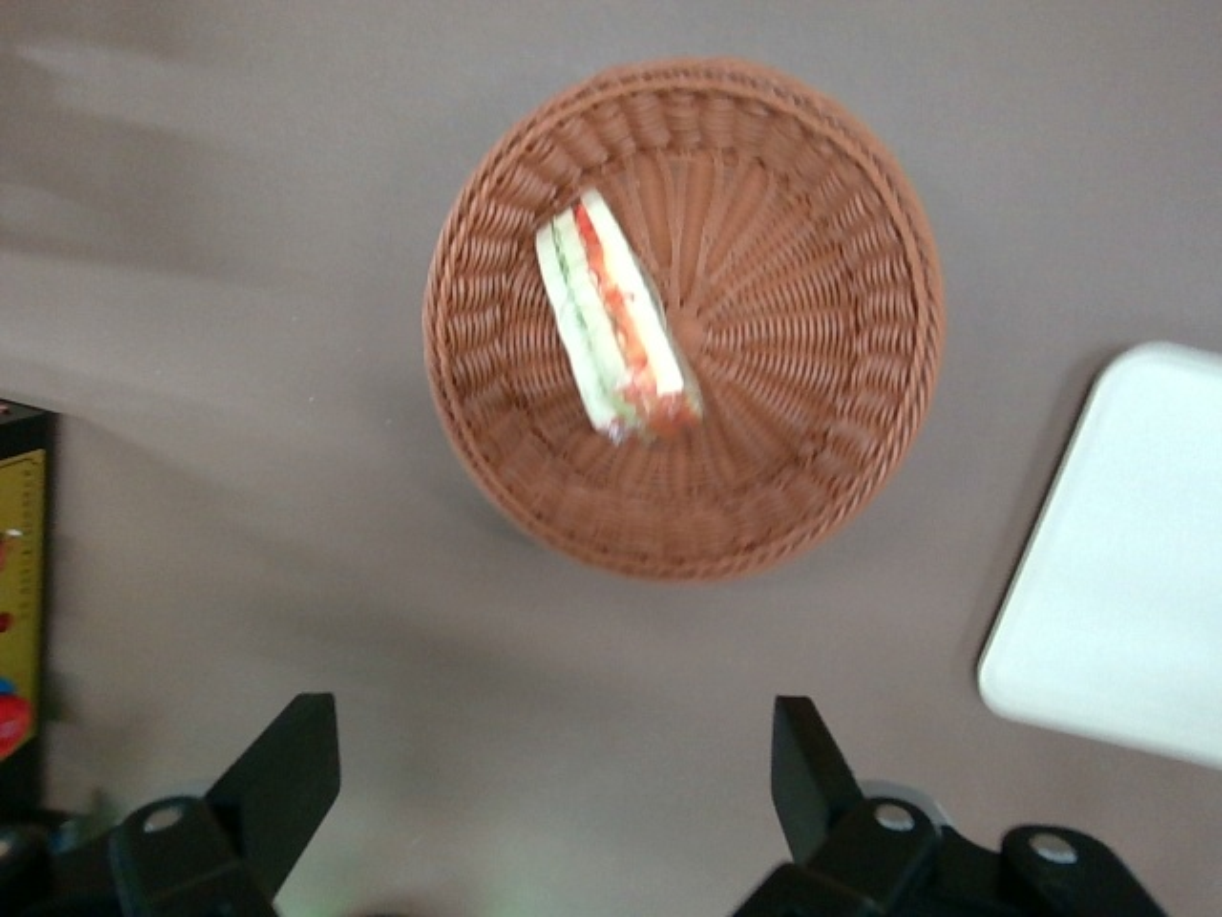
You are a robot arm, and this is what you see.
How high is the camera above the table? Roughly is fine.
About 479mm

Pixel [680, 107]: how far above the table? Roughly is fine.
About 39mm

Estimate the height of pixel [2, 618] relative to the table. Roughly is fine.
About 46mm

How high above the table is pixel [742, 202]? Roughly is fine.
About 15mm

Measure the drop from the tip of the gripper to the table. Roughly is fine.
About 336mm

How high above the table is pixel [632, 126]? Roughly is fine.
About 32mm

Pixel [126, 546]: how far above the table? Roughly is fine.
About 0mm

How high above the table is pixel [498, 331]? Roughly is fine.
About 16mm

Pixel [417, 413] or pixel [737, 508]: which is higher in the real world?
Pixel [737, 508]

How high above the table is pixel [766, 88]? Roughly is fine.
About 57mm

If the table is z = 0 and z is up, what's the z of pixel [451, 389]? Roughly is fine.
About 56mm

